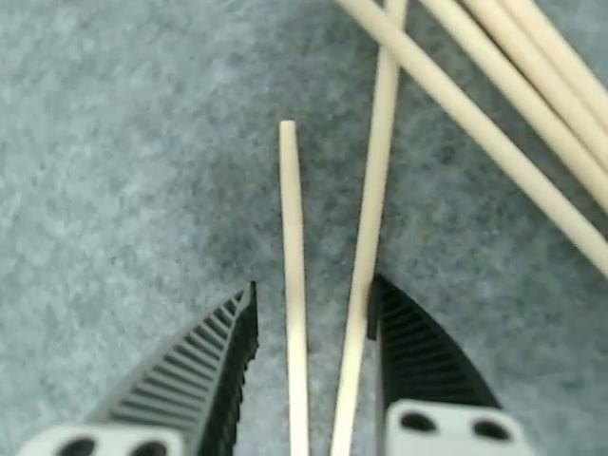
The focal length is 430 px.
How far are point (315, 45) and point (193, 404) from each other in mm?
96

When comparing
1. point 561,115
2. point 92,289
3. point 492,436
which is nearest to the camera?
point 492,436

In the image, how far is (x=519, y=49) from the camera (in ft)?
0.358

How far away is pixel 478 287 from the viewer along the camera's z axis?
0.128 meters

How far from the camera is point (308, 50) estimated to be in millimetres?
122

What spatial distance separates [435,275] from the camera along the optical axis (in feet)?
0.424

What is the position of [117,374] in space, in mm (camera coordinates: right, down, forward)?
(-62, 53, 152)

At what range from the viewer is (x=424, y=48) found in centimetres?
11.9

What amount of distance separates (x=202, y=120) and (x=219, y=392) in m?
0.079

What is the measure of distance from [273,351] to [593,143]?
0.356ft

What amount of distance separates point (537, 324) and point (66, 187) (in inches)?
6.00

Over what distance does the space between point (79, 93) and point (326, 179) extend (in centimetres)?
8.2

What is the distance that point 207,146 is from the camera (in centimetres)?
13.2

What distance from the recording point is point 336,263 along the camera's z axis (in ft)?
0.437

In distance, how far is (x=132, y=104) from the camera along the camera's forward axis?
5.25 inches

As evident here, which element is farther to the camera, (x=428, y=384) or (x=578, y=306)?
(x=578, y=306)

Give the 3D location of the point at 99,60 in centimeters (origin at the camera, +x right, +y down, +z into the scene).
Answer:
(-5.9, -5.0, 13.2)

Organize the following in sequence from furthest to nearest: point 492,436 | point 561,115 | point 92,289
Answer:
point 92,289 > point 561,115 > point 492,436

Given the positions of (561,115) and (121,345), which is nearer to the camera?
(561,115)

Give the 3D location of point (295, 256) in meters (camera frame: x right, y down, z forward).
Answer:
(0.001, 0.010, 0.131)

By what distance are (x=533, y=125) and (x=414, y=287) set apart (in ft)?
0.180

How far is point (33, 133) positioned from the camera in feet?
0.462

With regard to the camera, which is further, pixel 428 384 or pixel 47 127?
pixel 47 127
